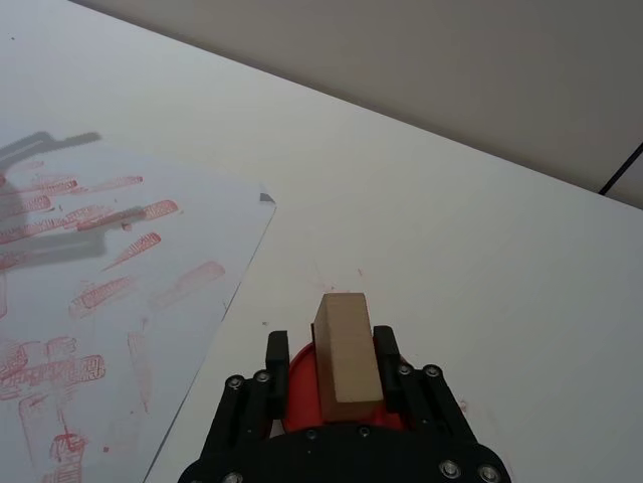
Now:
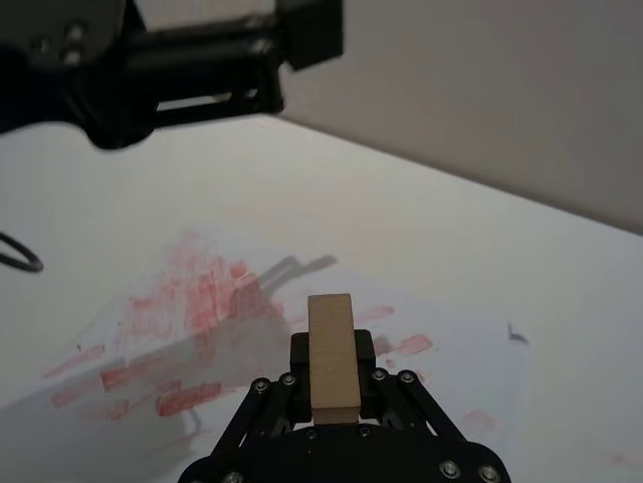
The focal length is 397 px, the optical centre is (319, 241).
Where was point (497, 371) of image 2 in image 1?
[240, 228]
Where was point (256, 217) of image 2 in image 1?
[6, 95]
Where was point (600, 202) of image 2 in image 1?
[366, 92]
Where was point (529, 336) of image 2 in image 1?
[279, 199]
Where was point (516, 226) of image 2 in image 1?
[292, 112]
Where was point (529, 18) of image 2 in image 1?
out of view
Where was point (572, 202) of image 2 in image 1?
[345, 94]
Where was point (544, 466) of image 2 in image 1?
[261, 298]
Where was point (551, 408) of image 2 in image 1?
[282, 254]
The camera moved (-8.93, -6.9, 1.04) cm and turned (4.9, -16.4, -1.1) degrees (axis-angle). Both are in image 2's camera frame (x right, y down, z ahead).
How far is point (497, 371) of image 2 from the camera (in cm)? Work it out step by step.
Match in image 1: (240, 228)
Lens distortion: small
Without the rotation = (240, 228) rotated by (-4.9, 16.4, 1.1) degrees = (355, 262)
Disparity in x = 355 − 497 = -142 px
Pixels from centre = 355 − 319 = 36 px
Depth = (focal length × move right − pixels from centre × move ahead) / disparity = (397 × (-8.93) − 36 × 1.04) / (-142) = (-3545.21 − 37.44) / (-142) = -3582.65 / (-142) = 25.2 cm
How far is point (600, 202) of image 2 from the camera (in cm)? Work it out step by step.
Match in image 1: (366, 92)
Lens distortion: small
Without the rotation = (366, 92) rotated by (-4.9, 16.4, 1.1) degrees = (488, 122)
Disparity in x = 488 − 600 = -112 px
Pixels from centre = 488 − 319 = 169 px
Depth = (focal length × move right − pixels from centre × move ahead) / disparity = (397 × (-8.93) − 169 × 1.04) / (-112) = (-3545.21 − 175.76) / (-112) = -3720.97 / (-112) = 33.2 cm
